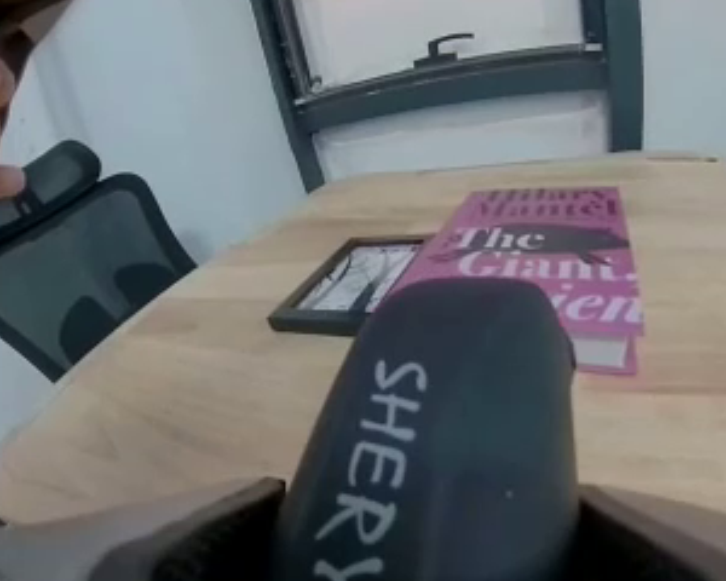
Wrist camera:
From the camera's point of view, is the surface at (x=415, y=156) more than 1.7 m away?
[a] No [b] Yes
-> [a] No
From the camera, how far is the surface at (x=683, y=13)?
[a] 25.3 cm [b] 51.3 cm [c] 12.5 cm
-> [b] 51.3 cm
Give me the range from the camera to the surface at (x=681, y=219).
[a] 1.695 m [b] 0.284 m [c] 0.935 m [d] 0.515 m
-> [b] 0.284 m
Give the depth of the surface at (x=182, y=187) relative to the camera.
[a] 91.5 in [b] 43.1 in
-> [b] 43.1 in
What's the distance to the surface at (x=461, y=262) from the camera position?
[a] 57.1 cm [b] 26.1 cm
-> [b] 26.1 cm
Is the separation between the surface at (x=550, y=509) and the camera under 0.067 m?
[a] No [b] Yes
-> [a] No
